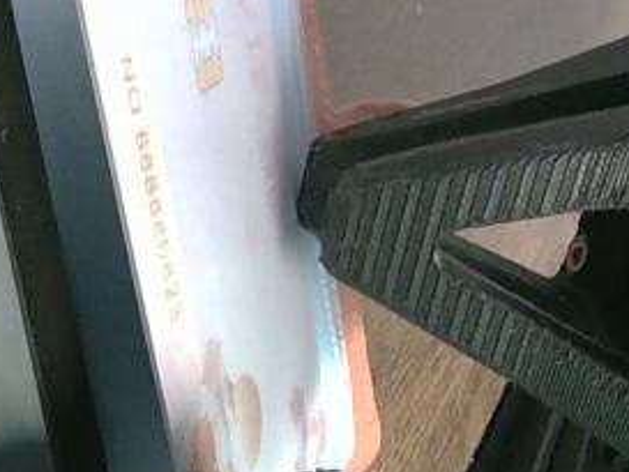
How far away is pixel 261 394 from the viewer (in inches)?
4.50

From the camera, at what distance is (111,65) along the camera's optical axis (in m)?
0.082

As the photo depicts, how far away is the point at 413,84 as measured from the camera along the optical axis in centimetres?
20.5

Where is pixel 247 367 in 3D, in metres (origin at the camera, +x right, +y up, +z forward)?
(-0.008, -0.016, 0.111)

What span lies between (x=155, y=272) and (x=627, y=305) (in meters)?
0.093

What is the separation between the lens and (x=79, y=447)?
0.088 m

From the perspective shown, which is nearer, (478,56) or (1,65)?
(1,65)

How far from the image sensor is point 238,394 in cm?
10.8

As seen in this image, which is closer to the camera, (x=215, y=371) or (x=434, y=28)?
(x=215, y=371)

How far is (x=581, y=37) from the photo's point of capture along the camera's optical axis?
0.396 m

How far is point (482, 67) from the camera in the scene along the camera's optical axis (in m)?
0.257

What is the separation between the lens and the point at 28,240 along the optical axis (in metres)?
0.080

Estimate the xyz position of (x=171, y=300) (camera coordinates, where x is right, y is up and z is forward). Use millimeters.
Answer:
(-15, -7, 92)

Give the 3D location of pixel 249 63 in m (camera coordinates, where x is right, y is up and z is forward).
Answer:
(-0.008, 0.022, 0.115)

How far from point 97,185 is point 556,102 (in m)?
0.083

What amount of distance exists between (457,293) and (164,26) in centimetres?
5.7

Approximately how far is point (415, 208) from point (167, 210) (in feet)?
0.135

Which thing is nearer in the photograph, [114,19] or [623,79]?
[114,19]

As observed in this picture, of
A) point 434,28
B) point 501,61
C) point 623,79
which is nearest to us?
point 623,79

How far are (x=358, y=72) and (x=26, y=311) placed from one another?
4.35 inches

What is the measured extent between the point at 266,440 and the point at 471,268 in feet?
0.127

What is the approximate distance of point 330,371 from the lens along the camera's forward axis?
14.3 centimetres

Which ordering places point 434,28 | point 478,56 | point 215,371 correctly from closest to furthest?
point 215,371 → point 434,28 → point 478,56
